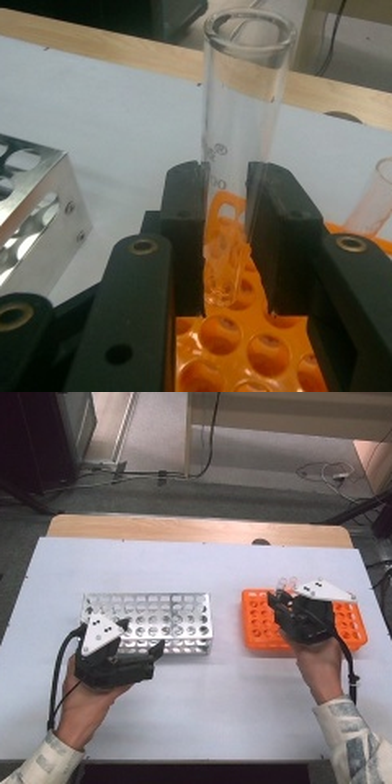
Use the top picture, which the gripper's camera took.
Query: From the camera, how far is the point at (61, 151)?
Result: It's 0.204 meters away.
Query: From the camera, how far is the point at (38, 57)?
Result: It's 0.414 meters away.
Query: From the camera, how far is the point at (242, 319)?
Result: It's 0.166 meters away.
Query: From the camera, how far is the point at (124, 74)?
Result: It's 0.390 meters away.
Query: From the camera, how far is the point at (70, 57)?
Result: It's 0.414 meters away.
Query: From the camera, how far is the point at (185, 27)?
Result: It's 1.794 meters away.
